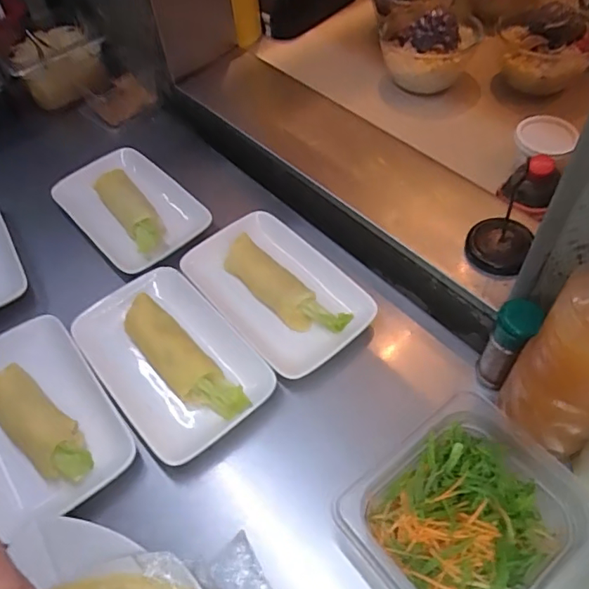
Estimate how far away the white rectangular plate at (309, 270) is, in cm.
60.1
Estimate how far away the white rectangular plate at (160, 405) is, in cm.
55.4
